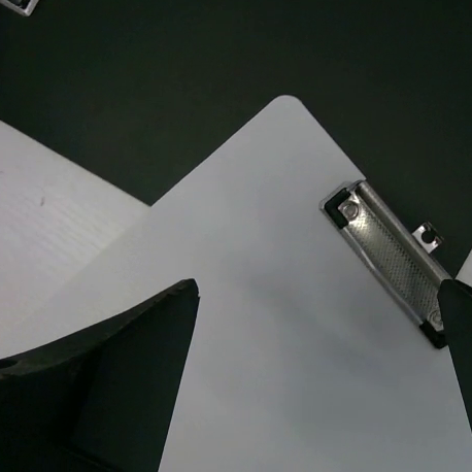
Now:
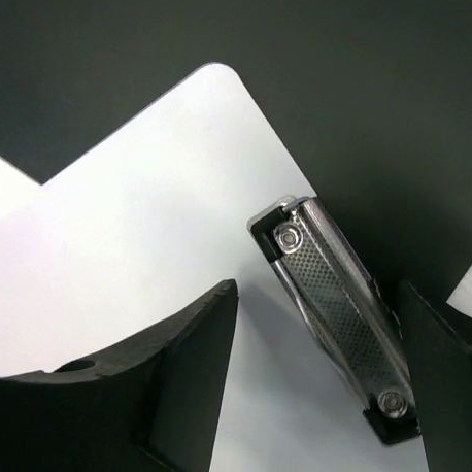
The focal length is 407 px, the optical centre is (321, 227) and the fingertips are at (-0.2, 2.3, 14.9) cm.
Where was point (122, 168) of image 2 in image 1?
[215, 181]
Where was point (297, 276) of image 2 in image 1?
[360, 237]
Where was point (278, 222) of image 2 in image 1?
[342, 199]
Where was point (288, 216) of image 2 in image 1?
[348, 195]
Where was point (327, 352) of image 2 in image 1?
[384, 287]
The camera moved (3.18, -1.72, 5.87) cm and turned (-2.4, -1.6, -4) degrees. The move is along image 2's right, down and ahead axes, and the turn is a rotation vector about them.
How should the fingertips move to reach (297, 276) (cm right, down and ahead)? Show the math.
Same point in image 1: (360, 237)
Lens distortion: small
With the camera's turn undone = (360, 237) rotated by (2.4, 1.6, 4) degrees = (371, 223)
Disparity in x = 371 − 297 = 74 px
Pixels from centre = 371 − 321 = 50 px
Depth = (focal length × move right − pixels from centre × move ahead) ÷ disparity = (407 × 3.18 − 50 × 5.87) ÷ 74 = (1294.26 − 293.5) ÷ 74 = 1000.76 ÷ 74 = 13.5 cm
Right of the camera = (x − centre x) × depth ÷ focal length = (297 − 321) × 13.5 ÷ 407 = -0.8 cm
Down from the camera = (y − centre y) × depth ÷ focal length = (276 − 227) × 13.5 ÷ 407 = 1.6 cm
Offset = (right, down, depth) − fingertips = (-0.8, 1.6, 13.5) − (-0.2, 2.3, 14.9) = (-0.6, -0.7, -1.4) cm
Would closing now pinch that exact spot? maybe
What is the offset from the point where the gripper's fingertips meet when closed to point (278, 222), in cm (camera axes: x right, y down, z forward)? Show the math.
Same point in image 1: (342, 199)
Lens distortion: small
With the camera's turn undone = (342, 199) rotated by (2.4, 1.6, 4) degrees = (356, 184)
Disparity in x = 356 − 278 = 78 px
Pixels from centre = 356 − 321 = 35 px
Depth = (focal length × move right − pixels from centre × move ahead) ÷ disparity = (407 × 3.18 − 35 × 5.87) ÷ 78 = (1294.26 − 205.45) ÷ 78 = 1088.81 ÷ 78 = 14.0 cm
Right of the camera = (x − centre x) × depth ÷ focal length = (278 − 321) × 14.0 ÷ 407 = -1.5 cm
Down from the camera = (y − centre y) × depth ÷ focal length = (222 − 227) × 14.0 ÷ 407 = -0.2 cm
Offset = (right, down, depth) − fingertips = (-1.5, -0.2, 14.0) − (-0.2, 2.3, 14.9) = (-1.3, -2.5, -0.9) cm
Would closing now pinch that exact spot? no
